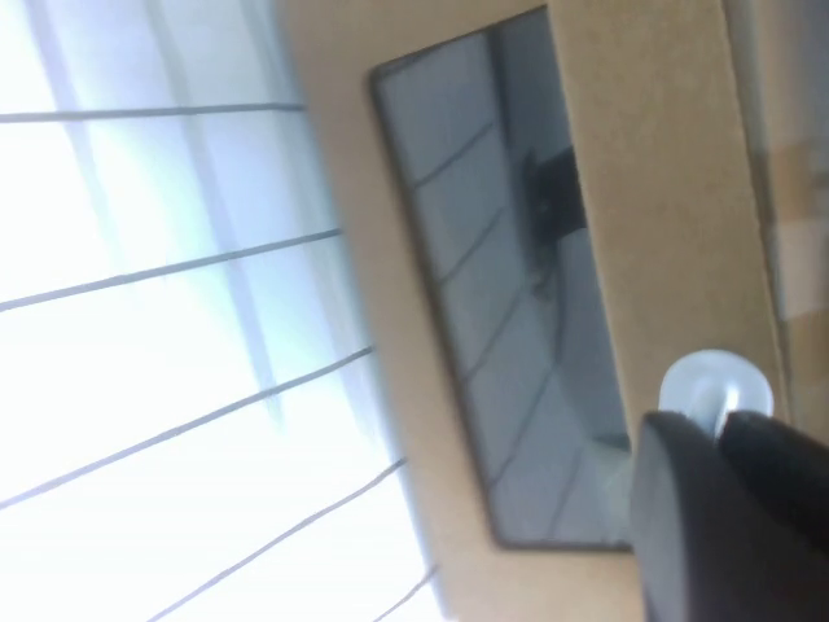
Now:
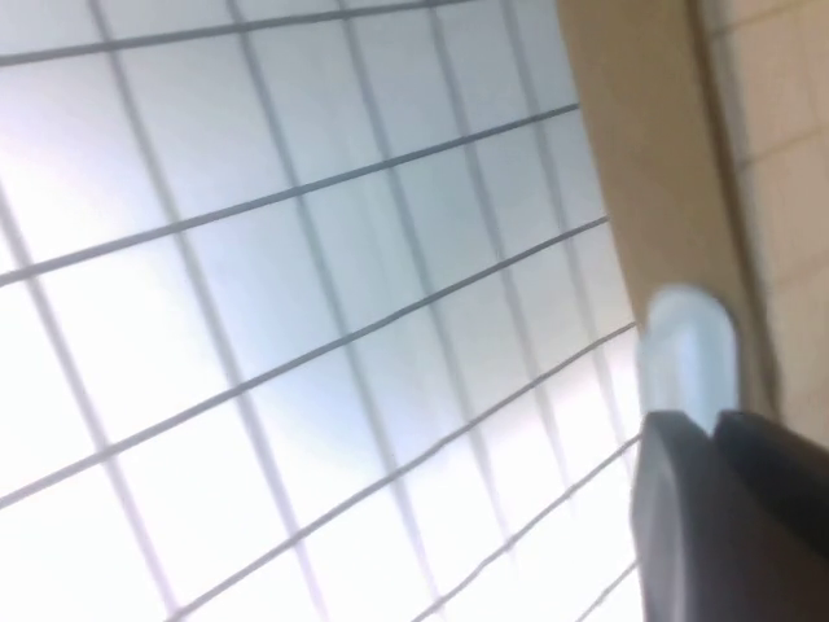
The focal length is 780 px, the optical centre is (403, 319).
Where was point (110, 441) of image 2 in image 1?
out of view
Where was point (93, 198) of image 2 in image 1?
out of view
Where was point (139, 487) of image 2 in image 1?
out of view
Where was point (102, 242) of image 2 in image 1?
out of view
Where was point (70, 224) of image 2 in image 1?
out of view
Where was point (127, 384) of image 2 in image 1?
out of view
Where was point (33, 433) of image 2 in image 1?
out of view
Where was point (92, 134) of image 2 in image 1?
out of view
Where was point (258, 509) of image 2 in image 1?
out of view
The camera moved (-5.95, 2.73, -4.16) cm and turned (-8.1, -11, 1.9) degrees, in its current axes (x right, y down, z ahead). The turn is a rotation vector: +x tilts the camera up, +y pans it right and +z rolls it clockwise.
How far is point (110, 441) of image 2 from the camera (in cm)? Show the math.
Same point in image 1: out of view, so can't triangulate
Depth by eye ≈ 29.2 cm
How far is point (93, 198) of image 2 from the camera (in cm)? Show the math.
Same point in image 1: out of view, so can't triangulate
Depth by eye ≈ 28.7 cm
